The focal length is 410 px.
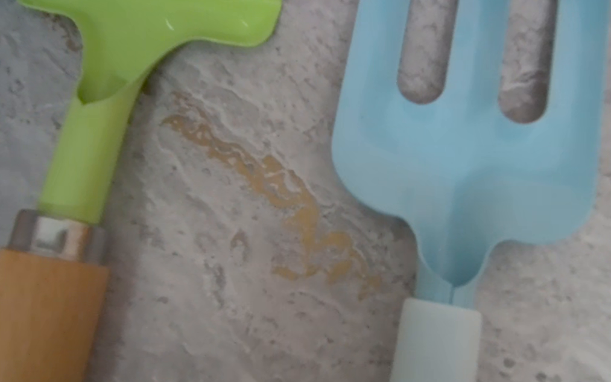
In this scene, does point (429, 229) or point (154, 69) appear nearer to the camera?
point (429, 229)

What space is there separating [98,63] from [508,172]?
106 millimetres

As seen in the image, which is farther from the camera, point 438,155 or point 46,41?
point 46,41

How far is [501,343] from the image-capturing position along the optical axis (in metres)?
0.092

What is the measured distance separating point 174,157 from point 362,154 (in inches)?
1.99

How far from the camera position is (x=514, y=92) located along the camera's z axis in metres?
0.104

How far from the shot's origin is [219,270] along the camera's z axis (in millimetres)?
106

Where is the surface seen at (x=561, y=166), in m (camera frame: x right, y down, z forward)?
(0.062, -0.005, 0.092)

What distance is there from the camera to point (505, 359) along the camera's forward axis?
91 millimetres

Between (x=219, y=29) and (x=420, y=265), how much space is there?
79 mm

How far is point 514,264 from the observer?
0.096m

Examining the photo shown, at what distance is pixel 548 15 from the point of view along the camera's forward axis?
0.107m

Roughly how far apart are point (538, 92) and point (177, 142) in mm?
97

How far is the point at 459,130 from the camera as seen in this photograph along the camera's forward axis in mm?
100

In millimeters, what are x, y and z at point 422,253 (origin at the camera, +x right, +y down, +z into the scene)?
(28, 14, 93)

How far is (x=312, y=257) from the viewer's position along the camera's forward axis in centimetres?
10.3

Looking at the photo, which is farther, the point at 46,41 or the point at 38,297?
the point at 46,41

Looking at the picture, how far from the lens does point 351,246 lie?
0.336 feet

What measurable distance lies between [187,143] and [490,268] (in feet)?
0.278

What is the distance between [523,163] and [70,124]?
109 millimetres

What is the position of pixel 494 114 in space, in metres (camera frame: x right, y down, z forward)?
(0.048, -0.018, 0.099)
